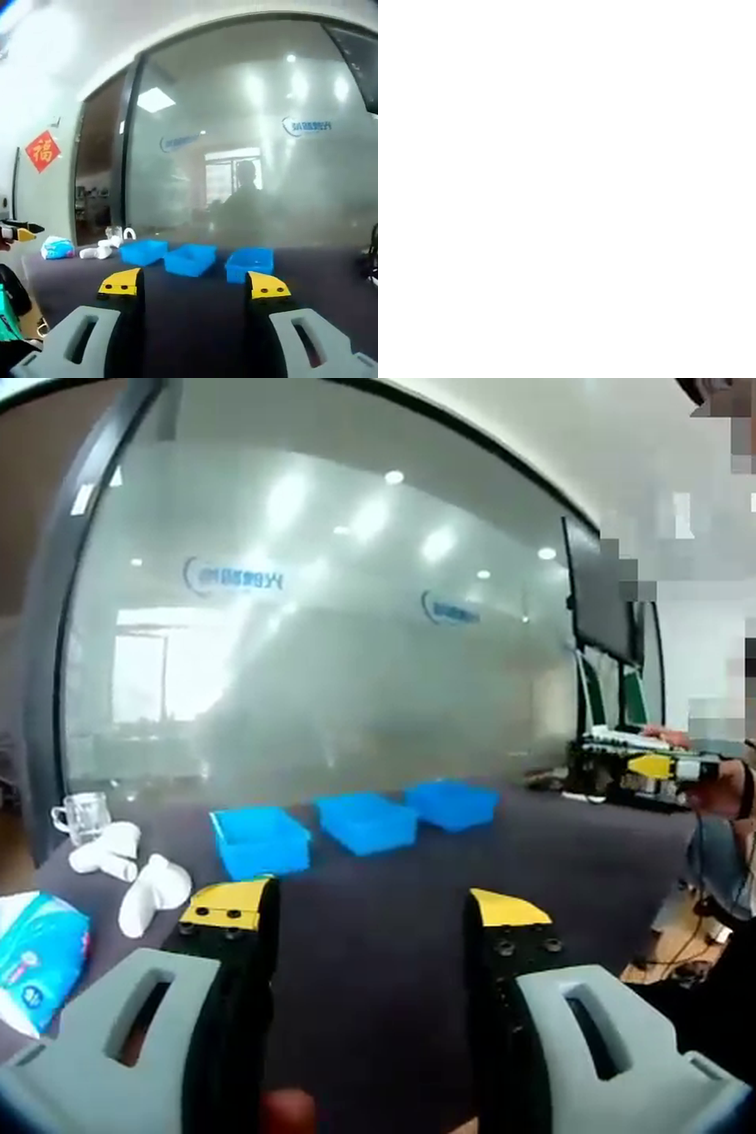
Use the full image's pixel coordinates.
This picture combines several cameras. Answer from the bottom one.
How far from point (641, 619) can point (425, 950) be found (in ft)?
4.85

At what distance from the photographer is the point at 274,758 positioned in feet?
2.43

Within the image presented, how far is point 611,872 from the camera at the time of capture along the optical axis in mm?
369

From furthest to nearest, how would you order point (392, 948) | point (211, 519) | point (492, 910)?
point (211, 519) > point (392, 948) > point (492, 910)

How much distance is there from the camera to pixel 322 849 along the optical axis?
1.680ft

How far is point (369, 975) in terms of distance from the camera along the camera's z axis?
0.770 feet

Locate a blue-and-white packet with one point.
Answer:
(20, 953)

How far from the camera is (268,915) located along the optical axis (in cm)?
9.4

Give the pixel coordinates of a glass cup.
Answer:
(84,814)

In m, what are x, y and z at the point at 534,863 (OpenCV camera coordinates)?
(0.228, 0.159, 0.433)

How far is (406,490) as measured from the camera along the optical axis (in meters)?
0.81

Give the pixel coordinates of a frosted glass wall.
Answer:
(336, 646)

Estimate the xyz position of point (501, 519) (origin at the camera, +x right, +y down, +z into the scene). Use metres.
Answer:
(0.506, -0.957, 1.039)

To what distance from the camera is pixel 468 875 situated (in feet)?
1.37

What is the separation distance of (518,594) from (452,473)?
21.68 inches

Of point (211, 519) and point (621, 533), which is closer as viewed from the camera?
point (211, 519)

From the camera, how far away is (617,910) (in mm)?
276

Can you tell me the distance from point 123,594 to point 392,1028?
2.757 ft

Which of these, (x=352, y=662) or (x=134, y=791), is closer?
(x=134, y=791)

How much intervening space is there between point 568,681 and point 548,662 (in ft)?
0.70
